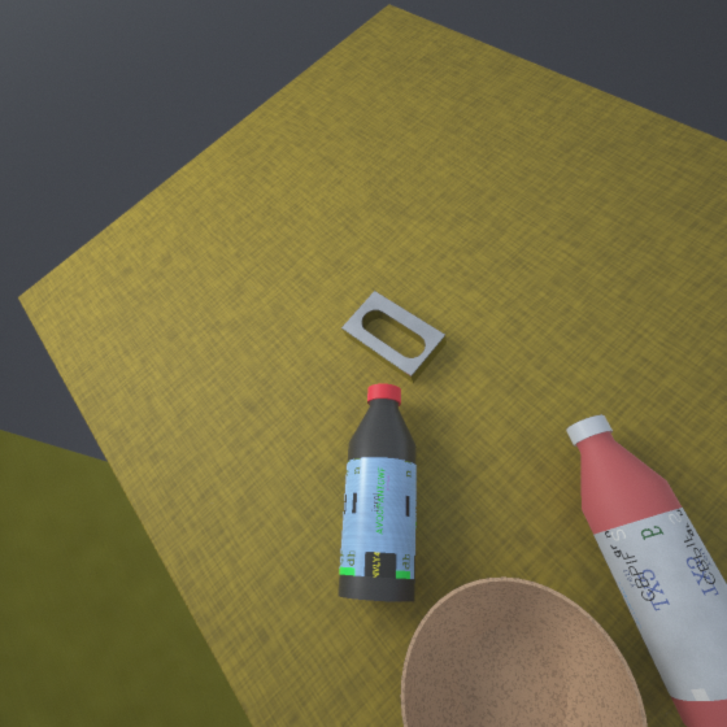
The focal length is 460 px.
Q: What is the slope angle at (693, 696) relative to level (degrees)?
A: 51 deg
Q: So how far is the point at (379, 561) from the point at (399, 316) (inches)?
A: 8.9 inches
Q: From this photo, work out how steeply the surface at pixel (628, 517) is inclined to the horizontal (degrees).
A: 23 deg
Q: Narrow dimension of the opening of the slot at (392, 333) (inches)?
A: 1.0 inches
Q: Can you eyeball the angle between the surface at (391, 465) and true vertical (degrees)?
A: 63 deg
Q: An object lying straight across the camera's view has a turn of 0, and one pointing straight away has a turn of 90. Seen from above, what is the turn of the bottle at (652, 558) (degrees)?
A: 75 deg
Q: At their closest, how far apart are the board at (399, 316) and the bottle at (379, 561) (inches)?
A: 0.8 inches
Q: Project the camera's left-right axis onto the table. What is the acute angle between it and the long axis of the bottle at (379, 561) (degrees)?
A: 87 deg
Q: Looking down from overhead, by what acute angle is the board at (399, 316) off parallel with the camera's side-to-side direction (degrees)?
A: 41 deg
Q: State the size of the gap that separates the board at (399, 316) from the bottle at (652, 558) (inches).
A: 5.3 inches
